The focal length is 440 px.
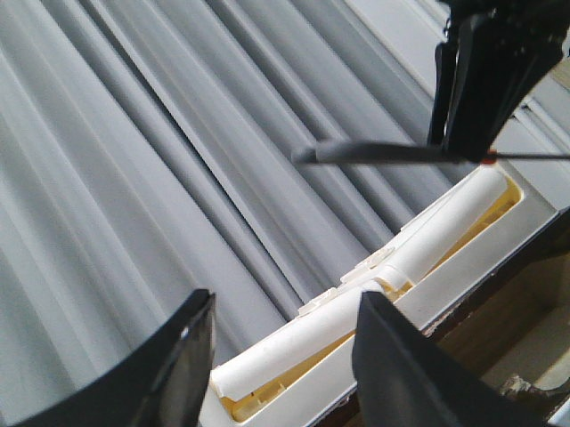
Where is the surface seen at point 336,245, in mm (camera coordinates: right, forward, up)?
(106, 920, -106)

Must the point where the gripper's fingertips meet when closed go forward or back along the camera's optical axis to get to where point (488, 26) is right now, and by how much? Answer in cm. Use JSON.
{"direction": "forward", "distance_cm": 12.0}

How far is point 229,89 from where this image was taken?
1.015 m

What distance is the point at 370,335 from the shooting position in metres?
0.099

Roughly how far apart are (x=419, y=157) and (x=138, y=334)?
742 mm

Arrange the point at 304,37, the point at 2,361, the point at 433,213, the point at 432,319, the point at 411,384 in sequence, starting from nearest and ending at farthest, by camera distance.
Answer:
the point at 411,384
the point at 432,319
the point at 433,213
the point at 2,361
the point at 304,37

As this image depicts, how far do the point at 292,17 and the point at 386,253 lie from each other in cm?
84.5

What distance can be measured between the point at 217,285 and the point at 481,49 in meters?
0.725

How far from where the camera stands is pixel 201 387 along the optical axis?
101mm

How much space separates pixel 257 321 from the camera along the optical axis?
2.795 feet

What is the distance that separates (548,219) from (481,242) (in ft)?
0.204

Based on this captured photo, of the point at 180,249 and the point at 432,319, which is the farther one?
the point at 180,249

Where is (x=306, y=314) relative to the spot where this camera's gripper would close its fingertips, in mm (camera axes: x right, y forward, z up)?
(18, 241, -64)

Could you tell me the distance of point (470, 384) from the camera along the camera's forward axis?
0.234ft

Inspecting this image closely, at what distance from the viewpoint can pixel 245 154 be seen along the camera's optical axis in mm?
974

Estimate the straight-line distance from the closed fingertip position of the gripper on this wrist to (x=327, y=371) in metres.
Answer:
0.224

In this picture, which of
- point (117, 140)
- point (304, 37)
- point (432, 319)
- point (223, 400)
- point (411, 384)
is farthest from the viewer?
point (304, 37)

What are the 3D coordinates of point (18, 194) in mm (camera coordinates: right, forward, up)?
(-539, 895, 3)

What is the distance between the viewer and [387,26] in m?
1.119

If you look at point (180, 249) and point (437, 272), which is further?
point (180, 249)

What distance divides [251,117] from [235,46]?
0.562 feet

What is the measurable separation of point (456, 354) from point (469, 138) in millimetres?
200

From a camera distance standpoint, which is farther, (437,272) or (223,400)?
(437,272)

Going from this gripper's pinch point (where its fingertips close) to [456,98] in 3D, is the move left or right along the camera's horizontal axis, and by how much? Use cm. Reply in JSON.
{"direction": "right", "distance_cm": 10.0}

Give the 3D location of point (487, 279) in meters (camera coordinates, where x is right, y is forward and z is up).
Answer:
(0.157, 0.344, -0.065)

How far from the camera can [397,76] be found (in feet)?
3.563

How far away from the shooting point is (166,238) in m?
0.910
